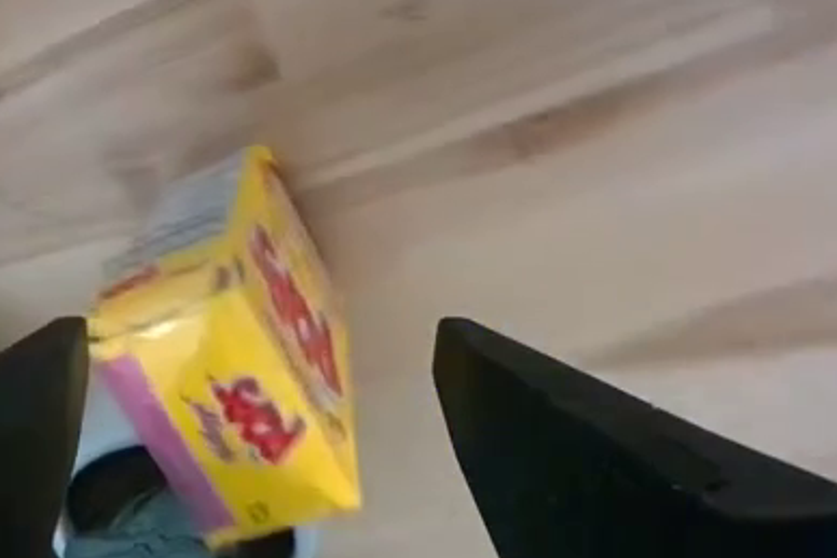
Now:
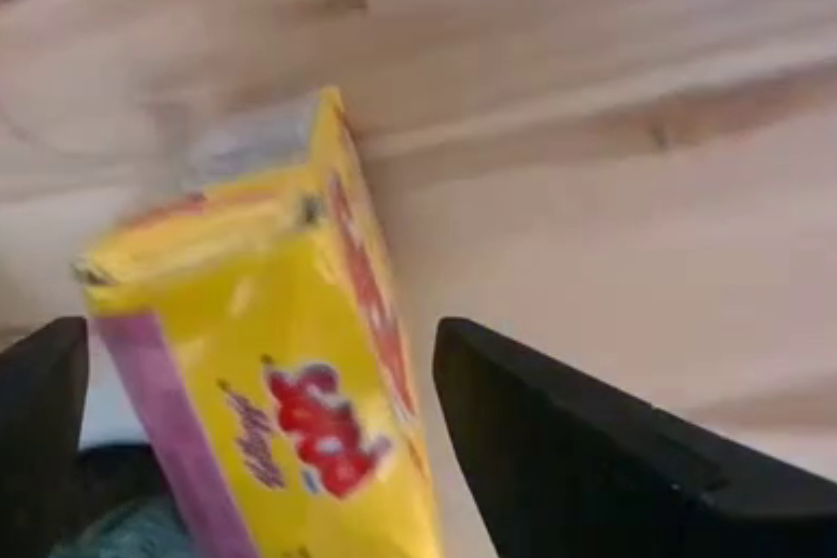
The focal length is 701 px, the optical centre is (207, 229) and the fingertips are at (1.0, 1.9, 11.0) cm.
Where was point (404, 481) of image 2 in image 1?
[319, 447]
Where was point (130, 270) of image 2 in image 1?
[111, 328]
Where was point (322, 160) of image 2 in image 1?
[245, 219]
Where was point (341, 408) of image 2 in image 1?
[266, 403]
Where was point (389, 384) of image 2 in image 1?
[316, 378]
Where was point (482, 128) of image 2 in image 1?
[385, 157]
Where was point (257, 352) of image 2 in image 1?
[204, 374]
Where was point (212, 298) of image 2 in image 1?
[169, 341]
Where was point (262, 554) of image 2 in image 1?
[231, 510]
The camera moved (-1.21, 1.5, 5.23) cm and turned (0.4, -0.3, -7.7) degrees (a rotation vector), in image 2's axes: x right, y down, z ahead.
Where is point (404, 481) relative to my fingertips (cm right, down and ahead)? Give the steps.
Match in image 1: (319, 447)
Lens distortion: small
Corrected for the turn = (319, 447) rotated by (-0.4, 0.3, 7.7) degrees = (292, 466)
Shift in x = 292 − 404 = -112 px
Pixels from centre = 292 − 207 = 85 px
Depth = (focal length × move right − pixels from centre × move ahead) / shift = (701 × (-1.21) − 85 × 5.23) / (-112) = (-848.21 − 444.55) / (-112) = -1292.76 / (-112) = 11.5 cm
Right of the camera = (x − centre x) × depth / focal length = (404 − 207) × 11.5 / 701 = 3.2 cm
Down from the camera = (y − centre y) × depth / focal length = (481 − 229) × 11.5 / 701 = 4.1 cm
From the fingertips = (right, down, depth) − fingertips = (3.2, 4.1, 11.5) − (1.0, 1.9, 11.0) = (2.2, 2.2, 0.5) cm
Is that point where the fingertips would close? no
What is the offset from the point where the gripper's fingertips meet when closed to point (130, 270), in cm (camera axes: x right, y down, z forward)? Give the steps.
Match in image 1: (111, 328)
Lens distortion: small
Corrected for the turn = (111, 328) rotated by (-0.4, 0.3, 7.7) degrees = (102, 319)
Shift in y = 319 − 270 = 49 px
Pixels from centre = 319 − 229 = 90 px
Depth = (focal length × move down − pixels from centre × move ahead) / shift = (701 × 1.5 − 90 × 5.23) / 49 = (1051.5 − 470.7) / 49 = 580.8 / 49 = 11.9 cm
Right of the camera = (x − centre x) × depth / focal length = (130 − 207) × 11.9 / 701 = -1.3 cm
Down from the camera = (y − centre y) × depth / focal length = (270 − 229) × 11.9 / 701 = 0.7 cm
From the fingertips = (right, down, depth) − fingertips = (-1.3, 0.7, 11.9) − (1.0, 1.9, 11.0) = (-2.3, -1.2, 0.9) cm
Is that point where the fingertips would close? maybe
